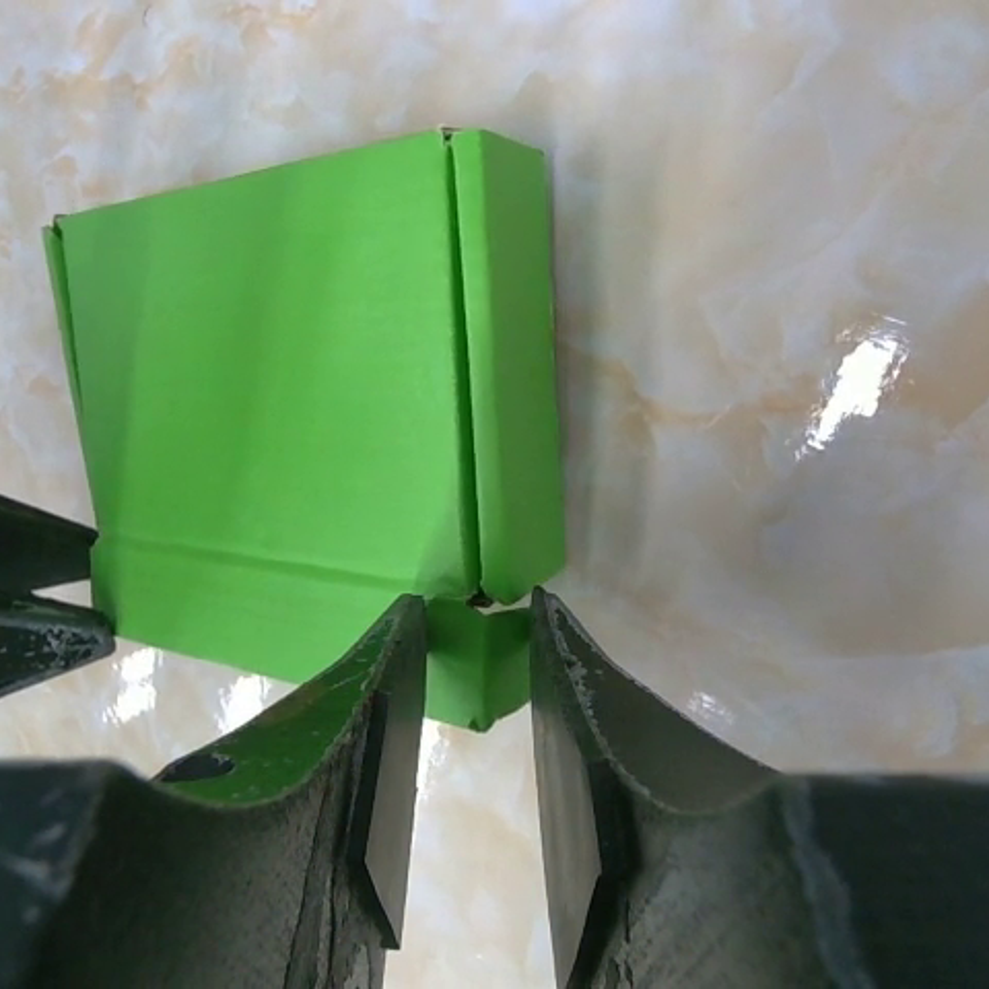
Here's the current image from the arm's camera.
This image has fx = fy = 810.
Is the gripper going to be short of the bright green paper box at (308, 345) even after moving 21 millimetres in the direction it points? (Y/N)
Y.
In the left-right direction, how far is the bright green paper box from the fingers?
Left: 33 millimetres.
